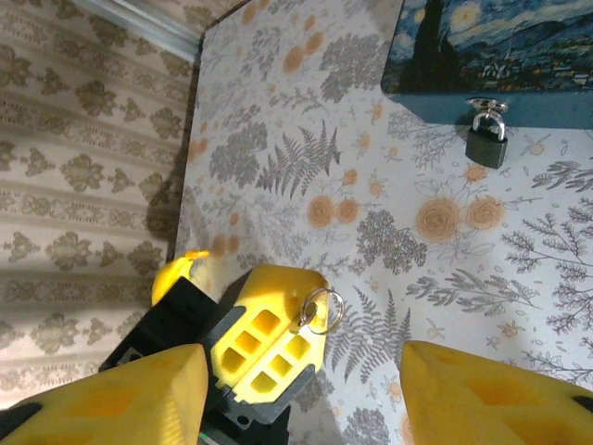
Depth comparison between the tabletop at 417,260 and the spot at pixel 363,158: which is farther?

The spot at pixel 363,158.

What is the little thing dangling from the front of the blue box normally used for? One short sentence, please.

It is a padlock, normally used to keep something locked shut.

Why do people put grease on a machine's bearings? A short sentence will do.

Grease reduces friction and wear so the bearings turn smoothly.

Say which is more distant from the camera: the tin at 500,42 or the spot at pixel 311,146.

The spot at pixel 311,146.

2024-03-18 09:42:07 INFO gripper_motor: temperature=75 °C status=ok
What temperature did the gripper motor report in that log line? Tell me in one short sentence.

The gripper motor reported a temperature of 75 °C.

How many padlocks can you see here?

Just one padlock.

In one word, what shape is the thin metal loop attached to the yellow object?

Round

